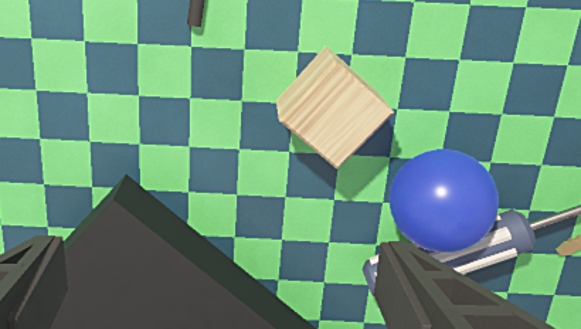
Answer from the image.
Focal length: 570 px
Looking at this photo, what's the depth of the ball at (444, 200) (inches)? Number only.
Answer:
8.9
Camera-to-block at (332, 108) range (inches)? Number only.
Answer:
8.6
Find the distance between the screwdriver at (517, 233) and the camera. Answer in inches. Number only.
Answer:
10.1
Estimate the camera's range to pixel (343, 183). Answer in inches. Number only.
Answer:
10.4
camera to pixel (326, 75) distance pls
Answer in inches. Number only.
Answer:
8.4
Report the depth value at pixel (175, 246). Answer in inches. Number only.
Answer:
9.5
